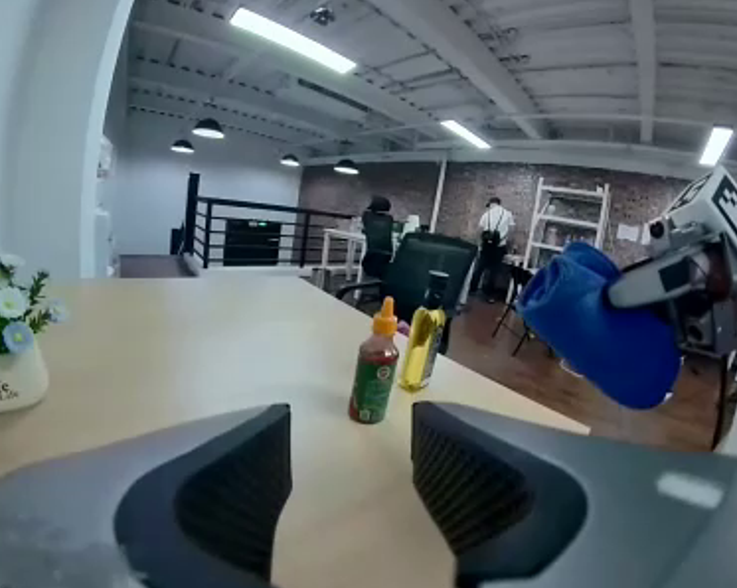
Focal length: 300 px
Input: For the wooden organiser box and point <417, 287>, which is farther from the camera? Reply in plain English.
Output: I don't see any wooden organiser box in this image.
Input: For this image, is the orange cap less than 0.2 m away from the camera? True or false?
Output: false
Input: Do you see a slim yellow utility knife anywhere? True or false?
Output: false
Input: How far does the camera sit from the black cap seen at <437, 285>? Roughly is fine. Reply in plain English.
Output: The camera is 0.5 m from the black cap seen at <437, 285>.
